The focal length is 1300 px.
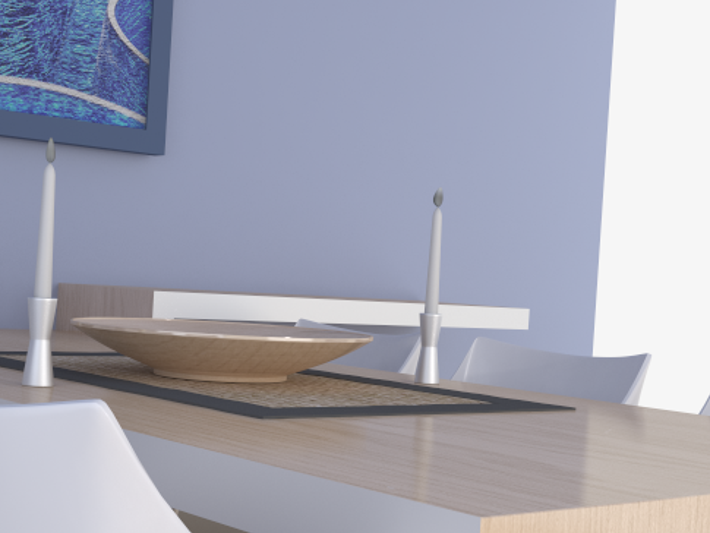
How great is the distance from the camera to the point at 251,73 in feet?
12.2

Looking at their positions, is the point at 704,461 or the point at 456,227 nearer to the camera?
the point at 704,461

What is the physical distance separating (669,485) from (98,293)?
216cm

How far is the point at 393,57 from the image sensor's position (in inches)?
160

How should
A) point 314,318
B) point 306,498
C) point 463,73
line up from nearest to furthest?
point 306,498 → point 314,318 → point 463,73

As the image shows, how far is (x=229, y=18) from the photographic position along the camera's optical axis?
3.66 m

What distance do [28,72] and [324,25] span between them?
1024 millimetres

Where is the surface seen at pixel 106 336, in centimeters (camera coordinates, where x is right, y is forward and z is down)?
(-38, 196, 11)

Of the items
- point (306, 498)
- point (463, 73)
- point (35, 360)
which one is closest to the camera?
point (306, 498)

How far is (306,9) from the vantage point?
384 centimetres

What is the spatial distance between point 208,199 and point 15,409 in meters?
2.67

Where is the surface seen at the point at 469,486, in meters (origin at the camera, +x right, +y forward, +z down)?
(0.10, 1.13, 0.19)

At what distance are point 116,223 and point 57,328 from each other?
326 millimetres

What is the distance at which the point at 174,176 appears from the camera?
3553 mm

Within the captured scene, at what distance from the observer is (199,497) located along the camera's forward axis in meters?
1.26

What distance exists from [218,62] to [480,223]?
1.15m

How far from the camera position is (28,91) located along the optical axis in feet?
10.4

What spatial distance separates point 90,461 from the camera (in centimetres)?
96

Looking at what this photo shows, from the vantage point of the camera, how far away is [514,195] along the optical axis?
14.6ft

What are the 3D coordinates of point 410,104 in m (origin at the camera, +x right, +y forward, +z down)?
(0.17, 4.12, -0.51)

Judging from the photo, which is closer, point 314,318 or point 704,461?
point 704,461

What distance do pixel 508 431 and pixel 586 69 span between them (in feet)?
10.7

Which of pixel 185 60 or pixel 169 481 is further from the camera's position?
pixel 185 60
